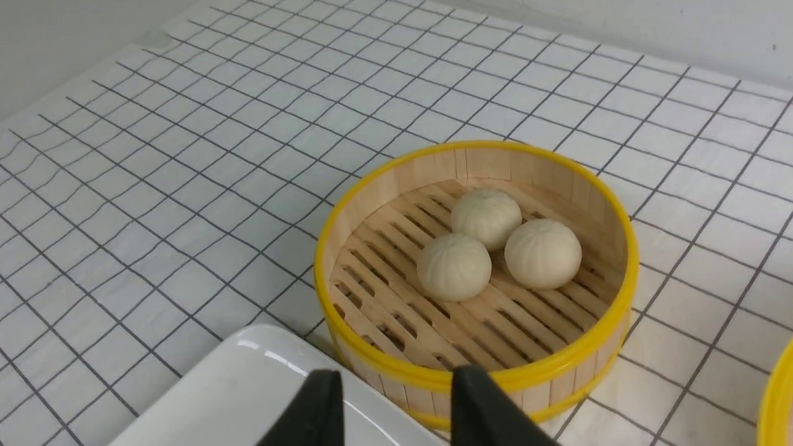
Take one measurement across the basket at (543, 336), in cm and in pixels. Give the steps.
Physical size ≈ 20.6 cm
Opposite edges: (319, 299), (638, 268)
Apparent size = √((638 − 319)² + (299 − 268)²) = 321 px
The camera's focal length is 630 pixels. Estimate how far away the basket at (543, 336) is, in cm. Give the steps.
Depth = focal length × physical size ÷ apparent size = 630 × 20.6 ÷ 321 = 40.4 cm
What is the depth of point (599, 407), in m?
0.40
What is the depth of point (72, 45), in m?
0.85
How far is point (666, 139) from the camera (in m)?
0.55
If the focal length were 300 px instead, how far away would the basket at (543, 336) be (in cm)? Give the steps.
Depth = focal length × physical size ÷ apparent size = 300 × 20.6 ÷ 321 = 19.3 cm
